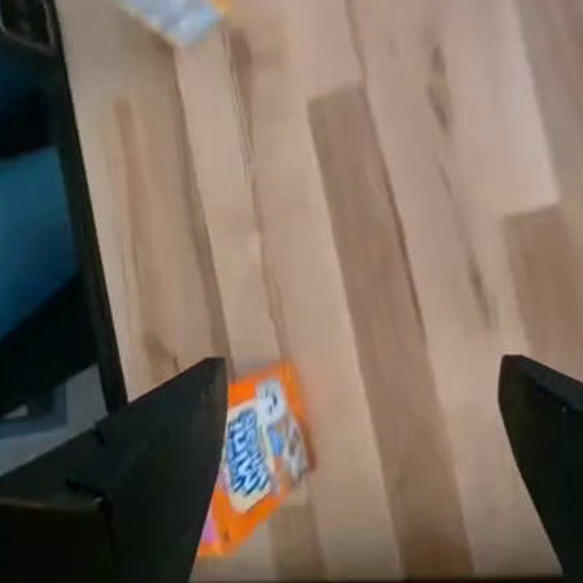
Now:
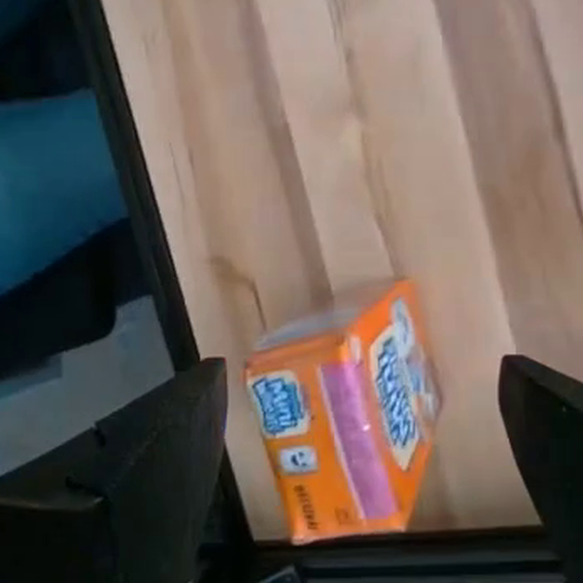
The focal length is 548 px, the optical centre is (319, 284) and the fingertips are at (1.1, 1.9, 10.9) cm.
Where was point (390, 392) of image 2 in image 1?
[239, 451]
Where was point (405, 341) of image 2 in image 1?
[270, 413]
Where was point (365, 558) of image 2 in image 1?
out of view
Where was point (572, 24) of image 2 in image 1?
[411, 173]
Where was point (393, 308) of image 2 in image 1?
[260, 385]
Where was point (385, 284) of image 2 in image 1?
[269, 364]
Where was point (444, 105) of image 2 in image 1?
[321, 228]
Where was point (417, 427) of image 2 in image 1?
[270, 482]
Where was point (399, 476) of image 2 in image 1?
[232, 518]
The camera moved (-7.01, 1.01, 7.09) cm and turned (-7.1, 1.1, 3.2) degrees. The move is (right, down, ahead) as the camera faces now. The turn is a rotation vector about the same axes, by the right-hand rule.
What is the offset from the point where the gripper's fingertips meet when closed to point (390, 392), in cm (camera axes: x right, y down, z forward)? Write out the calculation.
Match in image 1: (239, 451)
Lens distortion: small
Without the rotation = (239, 451) rotated by (7.1, -1.1, -3.2) degrees = (238, 384)
Disparity in x = 238 - 390 = -152 px
Pixels from centre = 238 - 319 = -81 px
Depth = (focal length × move right - pixels from centre × move ahead) / disparity = (548 × (-7.01) - (-81) × 7.09) / (-152) = (-3841.48 - (-574.29)) / (-152) = -3267.19 / (-152) = 21.5 cm
Right of the camera = (x - centre x) × depth / focal length = (390 - 319) × 21.5 / 548 = 2.8 cm
Down from the camera = (y - centre y) × depth / focal length = (392 - 284) × 21.5 / 548 = 4.2 cm
Offset = (right, down, depth) - fingertips = (2.8, 4.2, 21.5) - (1.1, 1.9, 10.9) = (1.7, 2.3, 10.6) cm
Between the fingers? no
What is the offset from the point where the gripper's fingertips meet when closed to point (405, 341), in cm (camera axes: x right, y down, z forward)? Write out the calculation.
Match in image 1: (270, 413)
Lens distortion: small
Without the rotation = (270, 413) rotated by (7.1, -1.1, -3.2) degrees = (266, 346)
Disparity in x = 266 - 405 = -139 px
Pixels from centre = 266 - 319 = -53 px
Depth = (focal length × move right - pixels from centre × move ahead) / disparity = (548 × (-7.01) - (-53) × 7.09) / (-139) = (-3841.48 - (-375.77)) / (-139) = -3465.71 / (-139) = 24.9 cm
Right of the camera = (x - centre x) × depth / focal length = (405 - 319) × 24.9 / 548 = 3.9 cm
Down from the camera = (y - centre y) × depth / focal length = (341 - 284) × 24.9 / 548 = 2.6 cm
Offset = (right, down, depth) - fingertips = (3.9, 2.6, 24.9) - (1.1, 1.9, 10.9) = (2.8, 0.7, 14.0) cm
Between the fingers? no
